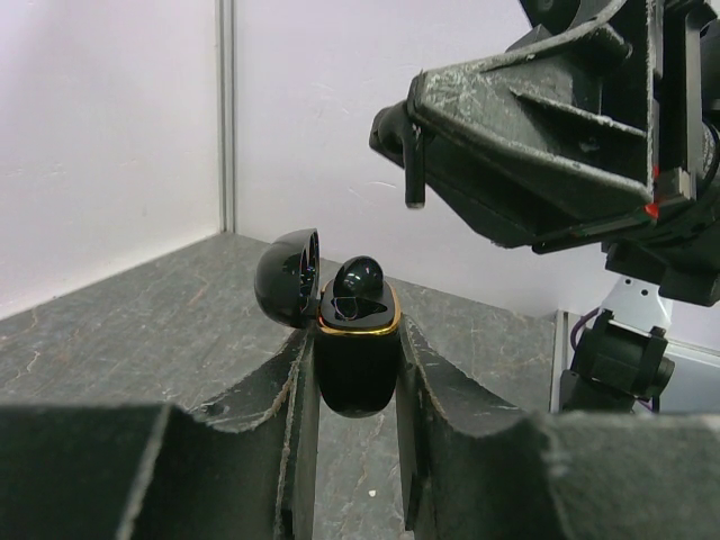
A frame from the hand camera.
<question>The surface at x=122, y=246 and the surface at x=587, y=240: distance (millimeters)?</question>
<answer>Around 805 mm, point to point.</answer>
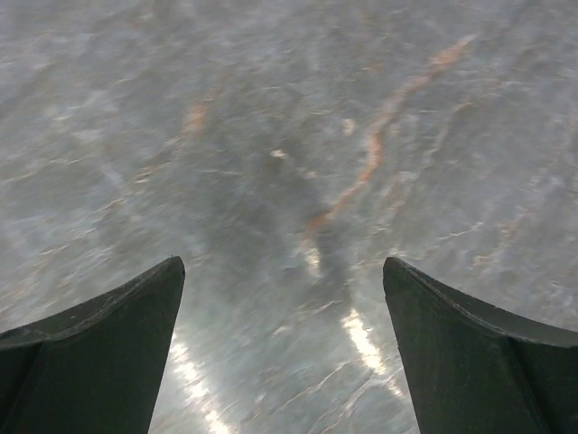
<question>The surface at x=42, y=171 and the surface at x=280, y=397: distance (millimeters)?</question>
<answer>Around 201 mm, point to point.</answer>
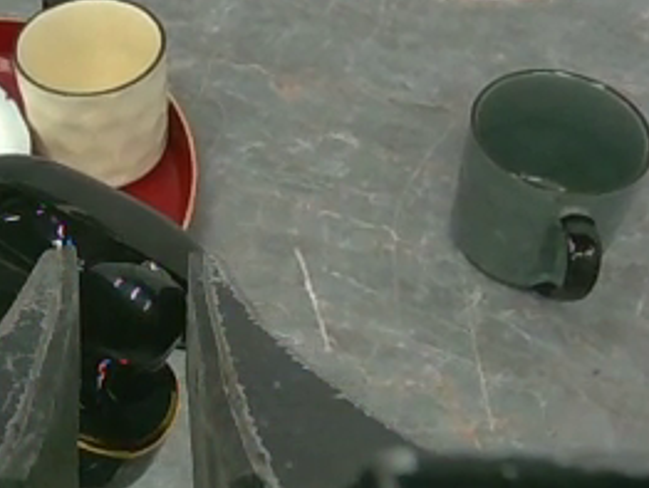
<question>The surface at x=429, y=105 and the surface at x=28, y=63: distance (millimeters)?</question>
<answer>Around 265 mm, point to point.</answer>
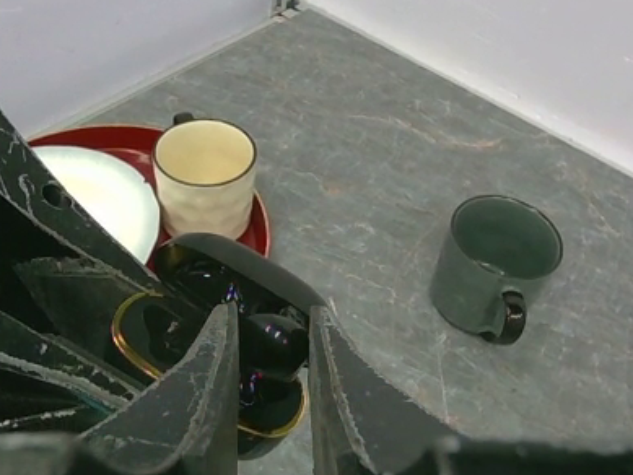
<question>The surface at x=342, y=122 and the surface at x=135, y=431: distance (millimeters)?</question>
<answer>Around 672 mm, point to point.</answer>
